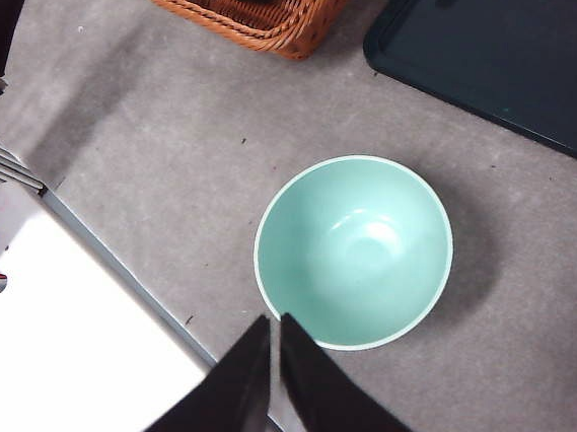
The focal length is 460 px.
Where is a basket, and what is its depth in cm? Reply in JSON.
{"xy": [288, 25], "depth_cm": 33.7}
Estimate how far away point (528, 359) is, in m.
0.267
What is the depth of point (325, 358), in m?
0.095
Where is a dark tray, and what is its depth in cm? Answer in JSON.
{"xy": [498, 48], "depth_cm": 32.9}
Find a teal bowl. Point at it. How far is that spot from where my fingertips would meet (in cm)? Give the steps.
Where the fingertips would meet: at (276, 329), depth ≈ 12.3 cm
Teal bowl: at (353, 250), depth ≈ 32.7 cm
Forward = object depth - fingertip depth = 32.7 - 12.3 = 20.4 cm
Right of the fingertips ≈ 5.7 cm
Down from the fingertips ≈ -0.7 cm
Total distance = sqrt(forward^2 + right^2 + down^2) = sqrt(20.4^2 + 5.7^2 + (-0.7)^2) = 21.2 cm
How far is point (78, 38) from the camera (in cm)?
54.2
